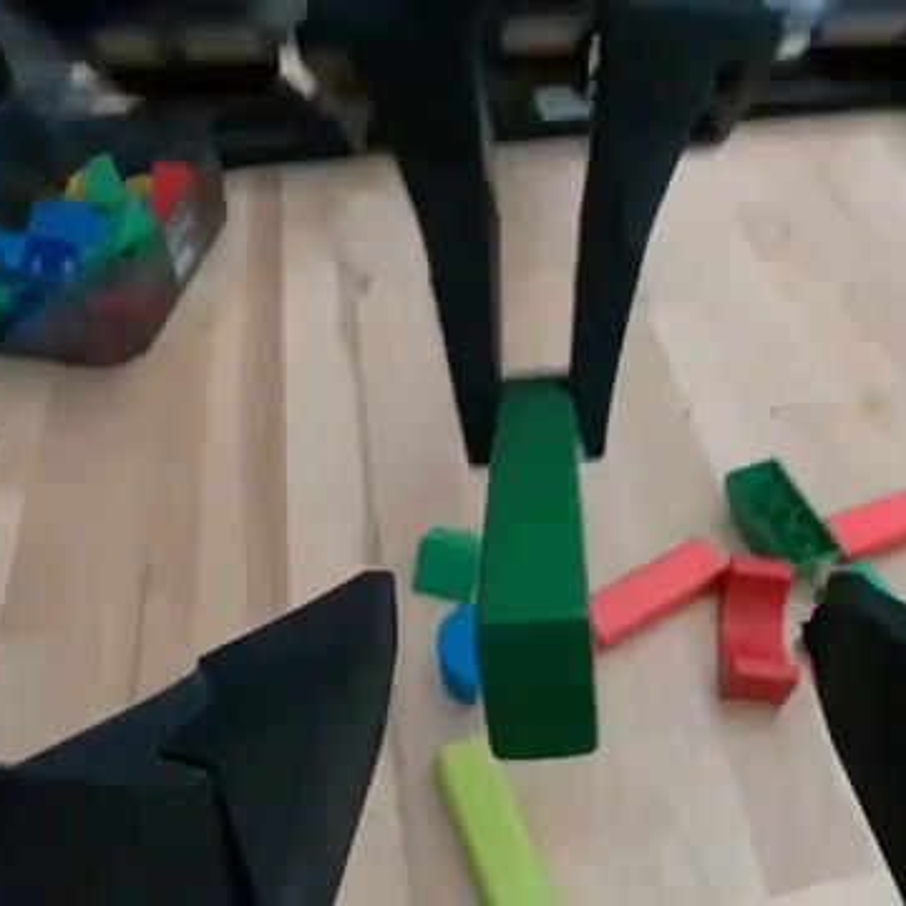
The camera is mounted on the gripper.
- Should the hand be moved left or right to match up with the blue block near <446, 645>? Tell me briefly.
- Left!
- Give the up/down error between the gripper's forward axis and the blue block near <446, 645>, measured in the wrist camera view. Answer in a sentence.
- It's 15.2 cm down.
- Are the gripper fingertips closer than 3 cm to the green block near <537, 653>? True or false?
- True.
- how do i move the hand so it points straight at the lime-green block near <481, 819>, left/right and up/down
Reply in plain English.
- 3.2 cm left and 19.9 cm down to line up with the lime-green block near <481, 819>.
- Moving forward 7 cm along where it's aimed, does the hand stay short of the lime-green block near <481, 819>? True or false?
- True.
- What is the forward (approach-axis) distance from the jaw tips to the blue block near <446, 645>? Tell me briefly.
- 21.9 cm.
